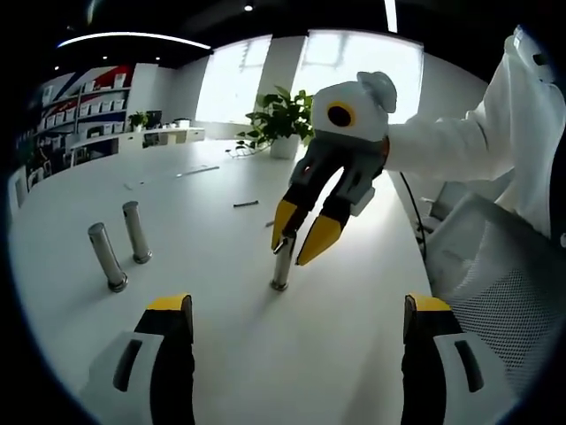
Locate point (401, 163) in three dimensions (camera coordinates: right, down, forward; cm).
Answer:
(13.9, -6.9, 20.7)

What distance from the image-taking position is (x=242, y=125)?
2.92 meters

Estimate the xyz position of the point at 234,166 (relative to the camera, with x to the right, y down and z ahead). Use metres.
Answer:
(-0.191, -0.158, 0.565)

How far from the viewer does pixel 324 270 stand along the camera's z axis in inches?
8.46

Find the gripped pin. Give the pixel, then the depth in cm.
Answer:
(281, 266), 16.5 cm

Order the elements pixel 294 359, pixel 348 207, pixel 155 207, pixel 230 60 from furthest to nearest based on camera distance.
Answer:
pixel 230 60 → pixel 155 207 → pixel 348 207 → pixel 294 359

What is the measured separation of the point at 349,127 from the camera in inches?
5.99

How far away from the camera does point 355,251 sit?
26.7cm

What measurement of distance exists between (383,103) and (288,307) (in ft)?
0.69

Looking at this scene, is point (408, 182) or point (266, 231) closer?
point (266, 231)

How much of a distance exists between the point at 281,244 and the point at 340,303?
87 millimetres

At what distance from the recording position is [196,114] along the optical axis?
335.7 centimetres

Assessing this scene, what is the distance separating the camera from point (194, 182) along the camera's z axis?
1.255ft

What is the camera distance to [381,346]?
0.413 feet

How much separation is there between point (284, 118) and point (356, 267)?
0.75 metres

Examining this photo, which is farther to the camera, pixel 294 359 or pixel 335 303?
pixel 335 303

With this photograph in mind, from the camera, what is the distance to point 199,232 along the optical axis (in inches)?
8.96

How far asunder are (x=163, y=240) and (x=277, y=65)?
3.17 metres
